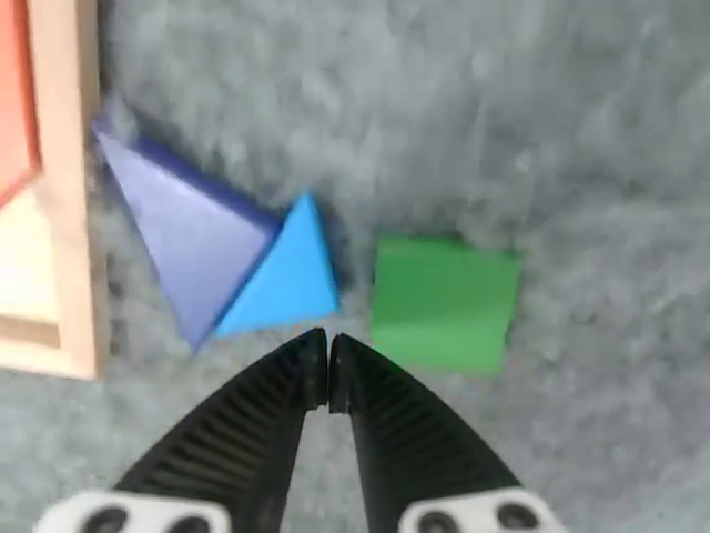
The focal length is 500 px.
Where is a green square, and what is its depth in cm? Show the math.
Location: (445, 294)
Edges: (374, 296), (511, 313)
Span in the image = √((511 - 374)² + (313 - 296)²) = 138 px
True span ≈ 3.7 cm
Distance = focal length × true span / span in the image = 500 × 3.7 / 138 = 13.4 cm
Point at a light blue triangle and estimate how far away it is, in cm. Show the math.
Location: (292, 289)
Edges: (261, 263), (335, 310)
Span in the image = √((335 - 261)² + (310 - 263)²) = 88 px
True span ≈ 2.4 cm
Distance = focal length × true span / span in the image = 500 × 2.4 / 88 = 13.6 cm
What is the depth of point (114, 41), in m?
0.115
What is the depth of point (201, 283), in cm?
13.2
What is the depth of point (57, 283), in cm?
13.6
